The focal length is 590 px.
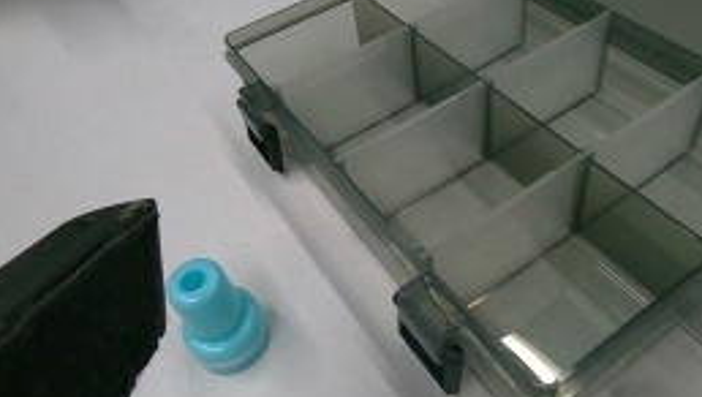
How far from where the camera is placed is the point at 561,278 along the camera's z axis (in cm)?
19.8

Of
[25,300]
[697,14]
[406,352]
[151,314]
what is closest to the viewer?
[25,300]

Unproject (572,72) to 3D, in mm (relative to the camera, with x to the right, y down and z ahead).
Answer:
(91, -52, 234)

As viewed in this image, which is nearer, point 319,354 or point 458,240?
point 458,240

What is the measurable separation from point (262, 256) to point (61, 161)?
124mm

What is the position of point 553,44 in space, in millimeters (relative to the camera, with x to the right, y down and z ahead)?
(77, -58, 217)

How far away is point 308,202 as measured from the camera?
24.3 centimetres

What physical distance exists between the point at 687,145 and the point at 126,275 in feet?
0.70

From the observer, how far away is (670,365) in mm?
174

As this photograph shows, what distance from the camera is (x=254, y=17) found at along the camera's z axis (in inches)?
13.57

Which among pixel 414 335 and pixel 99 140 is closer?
pixel 414 335

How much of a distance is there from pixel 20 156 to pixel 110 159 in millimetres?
49

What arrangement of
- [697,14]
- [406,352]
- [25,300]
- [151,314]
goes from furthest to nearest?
[697,14]
[406,352]
[151,314]
[25,300]

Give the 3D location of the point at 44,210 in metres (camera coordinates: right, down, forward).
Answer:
(-0.132, 0.005, 0.266)

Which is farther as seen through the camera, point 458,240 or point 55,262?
point 458,240

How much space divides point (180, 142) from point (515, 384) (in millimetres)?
195

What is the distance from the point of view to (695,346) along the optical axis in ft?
0.58

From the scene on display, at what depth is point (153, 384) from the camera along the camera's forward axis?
0.662ft

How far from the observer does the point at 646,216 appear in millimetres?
168

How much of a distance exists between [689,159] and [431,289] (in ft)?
0.42

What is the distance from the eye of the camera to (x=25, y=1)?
1.324 ft

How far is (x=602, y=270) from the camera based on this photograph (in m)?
0.20
